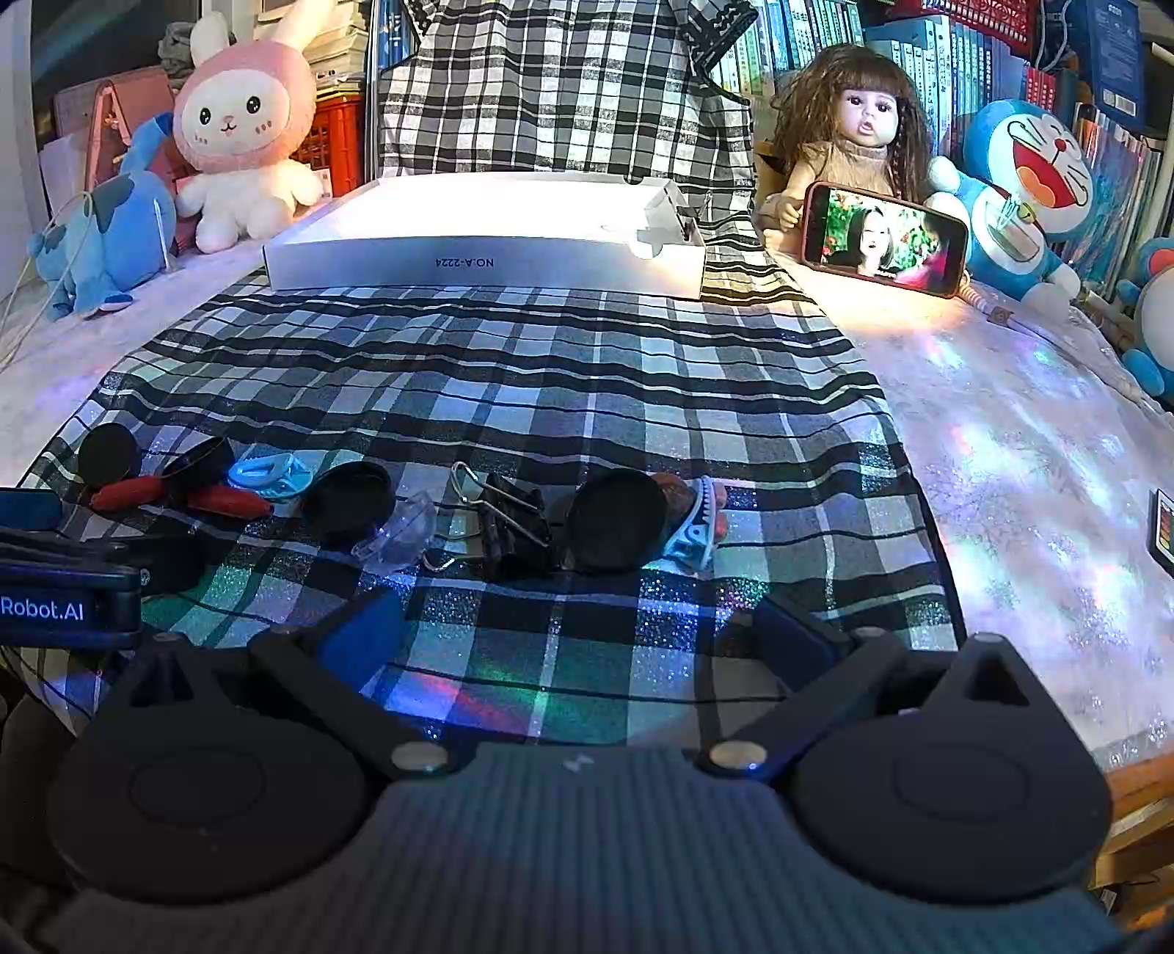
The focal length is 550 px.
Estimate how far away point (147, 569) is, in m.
0.127
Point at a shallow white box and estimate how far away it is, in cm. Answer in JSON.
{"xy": [413, 243], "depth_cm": 31.4}
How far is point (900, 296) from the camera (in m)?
0.386
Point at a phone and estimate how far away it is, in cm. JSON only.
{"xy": [858, 233], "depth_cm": 40.1}
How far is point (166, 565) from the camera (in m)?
0.135
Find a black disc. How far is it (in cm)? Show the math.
Location: (617, 514)
Edge pixels: (616, 470), (616, 572)
Span in pixels = 572 - 470 = 102 px
Real span ≈ 3.2 cm
Distance = focal length * real span / span in pixels = 550 * 3.2 / 102 = 17.3 cm
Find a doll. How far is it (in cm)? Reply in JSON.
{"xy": [853, 127], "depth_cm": 39.2}
